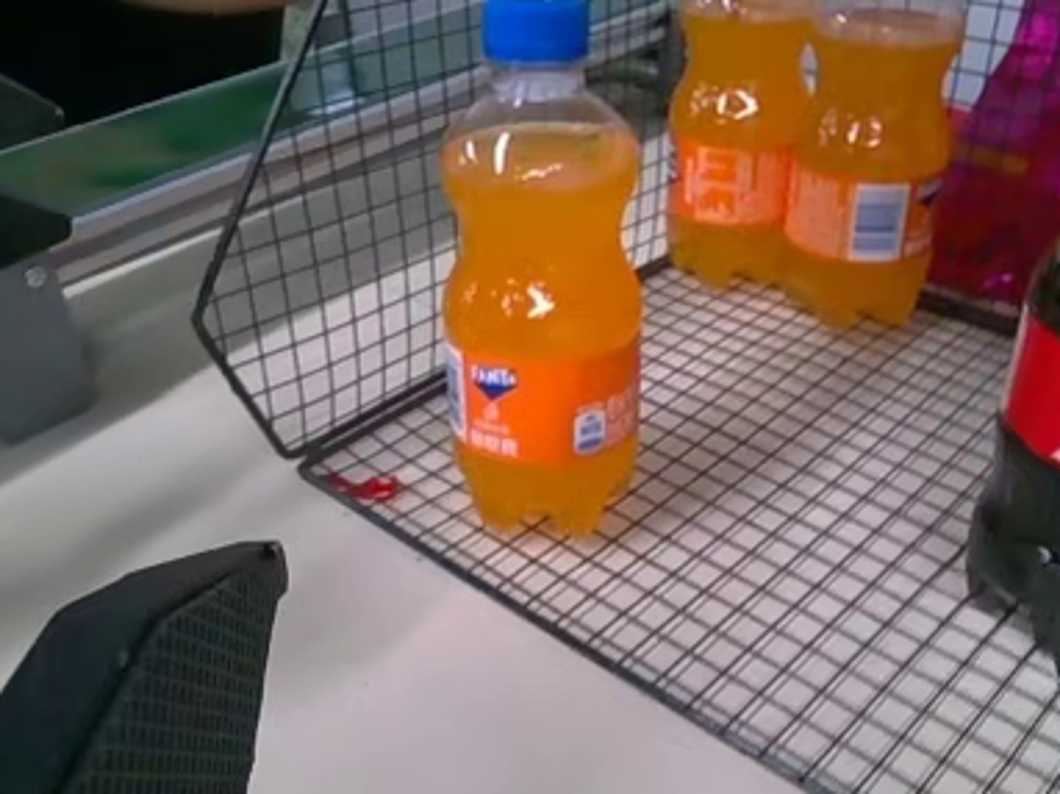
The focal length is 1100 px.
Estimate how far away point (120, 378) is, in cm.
44.7
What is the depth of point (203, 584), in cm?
8.4
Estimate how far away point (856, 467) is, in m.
0.386
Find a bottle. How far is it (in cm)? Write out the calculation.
Pixel: (539, 276)
Endpoints: (452, 265), (630, 262)
Size in the image = √((630 − 452)² + (265 − 262)²) = 178 px
Actual size ≈ 5.3 cm
Distance = focal length × actual size / size in the image = 1100 × 5.3 / 178 = 32.8 cm
